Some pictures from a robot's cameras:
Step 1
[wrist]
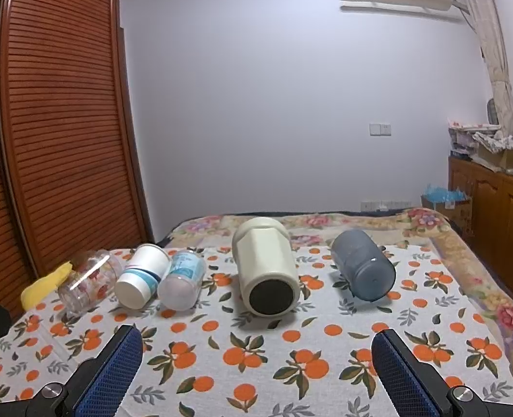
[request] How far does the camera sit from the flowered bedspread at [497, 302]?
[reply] Approx. 25.4 inches
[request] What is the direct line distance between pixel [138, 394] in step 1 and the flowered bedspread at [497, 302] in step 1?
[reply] Approx. 37.3 inches
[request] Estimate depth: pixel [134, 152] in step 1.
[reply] Approx. 57.1 inches
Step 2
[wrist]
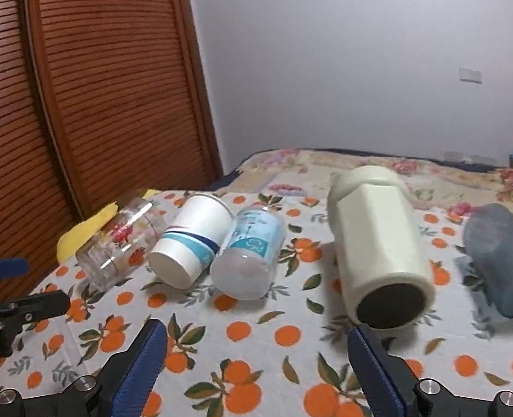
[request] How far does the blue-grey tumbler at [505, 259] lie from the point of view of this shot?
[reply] Approx. 7.3 inches
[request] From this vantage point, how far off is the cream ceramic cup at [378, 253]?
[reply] Approx. 7.5 inches
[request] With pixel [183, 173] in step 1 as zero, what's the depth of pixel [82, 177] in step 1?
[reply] Approx. -54.0 inches
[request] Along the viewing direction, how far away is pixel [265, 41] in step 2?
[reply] Approx. 76.1 inches
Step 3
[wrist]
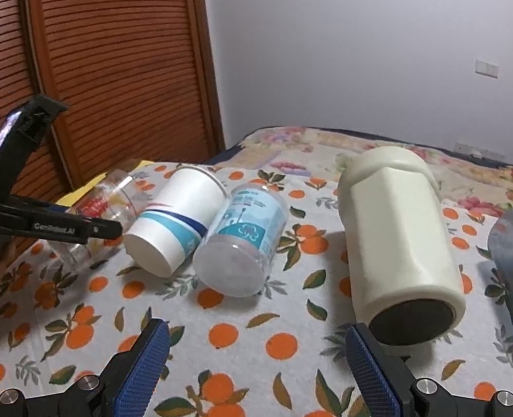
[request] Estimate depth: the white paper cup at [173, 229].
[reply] Approx. 9.0 inches
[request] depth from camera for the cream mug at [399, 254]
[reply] Approx. 5.9 inches
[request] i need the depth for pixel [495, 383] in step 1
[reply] Approx. 7.1 inches
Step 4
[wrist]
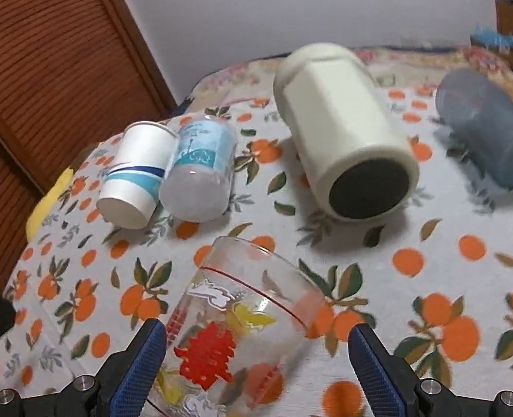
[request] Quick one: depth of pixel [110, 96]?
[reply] Approx. 38.1 inches
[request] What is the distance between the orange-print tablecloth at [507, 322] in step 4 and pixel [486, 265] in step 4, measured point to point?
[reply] Approx. 1.6 inches
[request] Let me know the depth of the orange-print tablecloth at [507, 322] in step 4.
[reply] Approx. 4.6 inches
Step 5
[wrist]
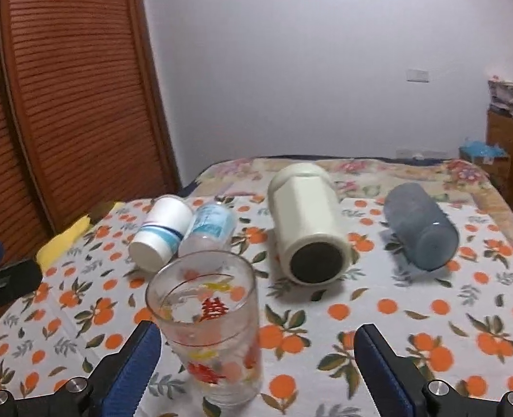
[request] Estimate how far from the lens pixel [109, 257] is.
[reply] Approx. 15.6 inches
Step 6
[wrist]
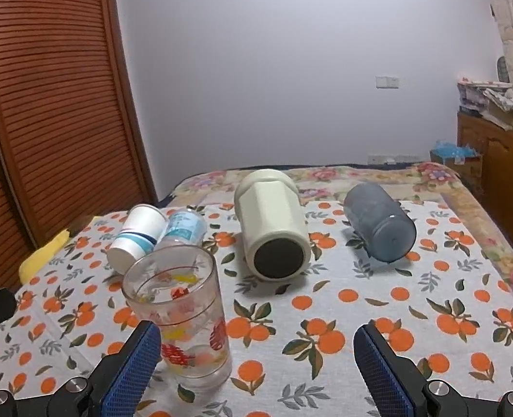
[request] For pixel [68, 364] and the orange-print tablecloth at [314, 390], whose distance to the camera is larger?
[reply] Pixel [68, 364]
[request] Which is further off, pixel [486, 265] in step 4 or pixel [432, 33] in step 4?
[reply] Pixel [432, 33] in step 4
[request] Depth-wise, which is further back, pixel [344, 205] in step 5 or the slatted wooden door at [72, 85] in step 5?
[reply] The slatted wooden door at [72, 85] in step 5
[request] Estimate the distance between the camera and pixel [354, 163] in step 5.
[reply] Approx. 54.7 inches
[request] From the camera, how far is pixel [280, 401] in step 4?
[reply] Approx. 5.2 inches
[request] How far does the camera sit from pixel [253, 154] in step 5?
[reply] Approx. 93.2 inches
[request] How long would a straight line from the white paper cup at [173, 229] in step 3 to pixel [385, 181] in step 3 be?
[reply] Approx. 6.4 inches
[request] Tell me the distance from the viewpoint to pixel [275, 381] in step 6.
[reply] Approx. 8.2 inches
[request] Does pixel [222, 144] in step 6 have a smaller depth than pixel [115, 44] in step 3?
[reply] Nope
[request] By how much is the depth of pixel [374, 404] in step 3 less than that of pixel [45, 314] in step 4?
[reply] 6.0 inches
